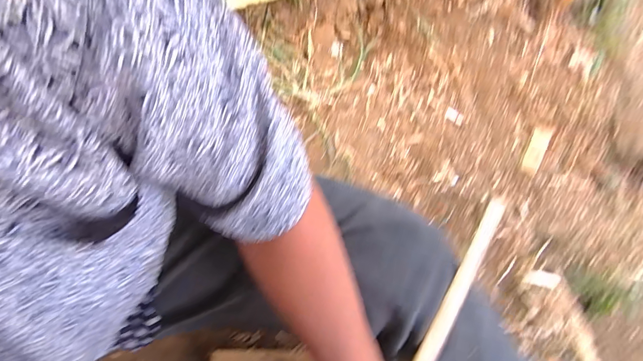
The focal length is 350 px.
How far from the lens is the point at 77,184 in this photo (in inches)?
6.66

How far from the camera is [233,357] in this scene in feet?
1.58

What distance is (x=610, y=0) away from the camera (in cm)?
78.3

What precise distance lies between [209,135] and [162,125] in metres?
0.03

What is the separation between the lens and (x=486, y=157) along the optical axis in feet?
2.16

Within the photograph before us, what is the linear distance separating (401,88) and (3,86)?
545 mm

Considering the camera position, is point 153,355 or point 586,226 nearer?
point 153,355

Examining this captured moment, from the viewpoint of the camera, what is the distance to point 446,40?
0.65m

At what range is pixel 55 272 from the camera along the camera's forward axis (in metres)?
0.22

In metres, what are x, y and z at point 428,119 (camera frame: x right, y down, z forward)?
(0.191, -0.109, 0.616)

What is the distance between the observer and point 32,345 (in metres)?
0.23

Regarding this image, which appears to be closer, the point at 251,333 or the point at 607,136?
the point at 251,333

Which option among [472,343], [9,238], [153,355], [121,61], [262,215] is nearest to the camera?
[121,61]

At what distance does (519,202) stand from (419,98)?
0.28 m

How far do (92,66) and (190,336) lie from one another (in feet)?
1.55

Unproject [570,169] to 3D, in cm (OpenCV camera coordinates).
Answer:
(50.5, -2.1, 70.4)

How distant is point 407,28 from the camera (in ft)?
2.03

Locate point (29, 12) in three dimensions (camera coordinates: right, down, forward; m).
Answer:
(-0.096, -0.055, 0.114)

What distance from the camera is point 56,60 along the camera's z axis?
0.13 m

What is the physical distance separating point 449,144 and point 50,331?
1.956 feet

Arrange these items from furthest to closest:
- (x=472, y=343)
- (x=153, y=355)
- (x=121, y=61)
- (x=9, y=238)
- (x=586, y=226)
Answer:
(x=586, y=226), (x=153, y=355), (x=472, y=343), (x=9, y=238), (x=121, y=61)

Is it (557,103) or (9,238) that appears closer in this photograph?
(9,238)
